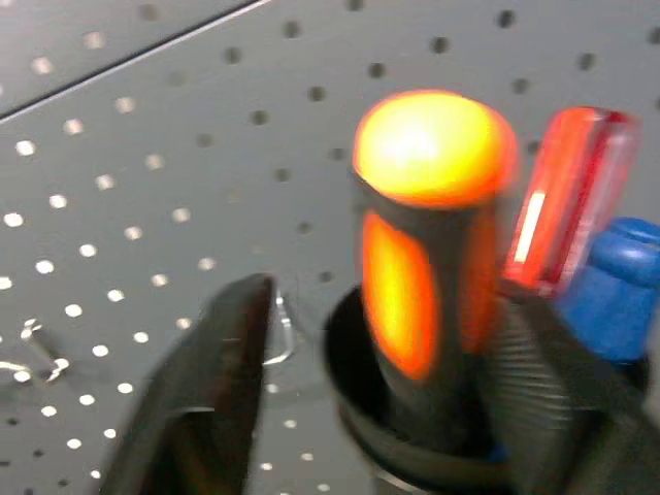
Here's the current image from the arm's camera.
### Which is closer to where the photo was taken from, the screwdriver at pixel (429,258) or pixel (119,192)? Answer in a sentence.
Of pixel (119,192) and the screwdriver at pixel (429,258), the one nearer the lens is the screwdriver at pixel (429,258).

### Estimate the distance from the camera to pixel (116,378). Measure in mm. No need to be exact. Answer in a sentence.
The range from the camera to pixel (116,378) is 233 millimetres.

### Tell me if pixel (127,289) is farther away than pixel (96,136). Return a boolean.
true

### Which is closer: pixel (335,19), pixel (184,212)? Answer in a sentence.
Comparing pixel (335,19) and pixel (184,212), the smaller distance from the camera belongs to pixel (335,19).

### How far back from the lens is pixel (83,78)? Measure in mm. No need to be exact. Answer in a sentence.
The depth at pixel (83,78) is 170 millimetres.

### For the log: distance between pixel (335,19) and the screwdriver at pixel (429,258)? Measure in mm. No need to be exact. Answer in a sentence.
Pixel (335,19) and the screwdriver at pixel (429,258) sit about 133 millimetres from each other.

